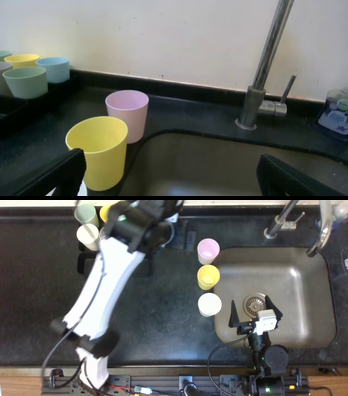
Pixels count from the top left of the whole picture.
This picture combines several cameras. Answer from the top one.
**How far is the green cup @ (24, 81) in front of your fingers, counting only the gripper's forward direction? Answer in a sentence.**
Along the tool axis, the green cup @ (24, 81) sits beyond the tool tip by 0.260 metres.

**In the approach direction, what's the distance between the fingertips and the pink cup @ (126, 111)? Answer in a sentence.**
Along the gripper's pointing direction, the pink cup @ (126, 111) lies ahead of the fingertips by 0.173 metres.

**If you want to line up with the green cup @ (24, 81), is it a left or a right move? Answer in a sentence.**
Relative to the end effector, the green cup @ (24, 81) falls on the left.

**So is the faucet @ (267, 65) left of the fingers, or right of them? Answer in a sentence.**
In the photo, the faucet @ (267, 65) is found to the right of the gripper.

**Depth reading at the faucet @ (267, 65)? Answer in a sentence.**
The estimated depth of the faucet @ (267, 65) from the camera is 0.344 metres.

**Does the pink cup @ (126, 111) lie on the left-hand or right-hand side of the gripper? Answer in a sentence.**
To center on the pink cup @ (126, 111), the arm must translate left.

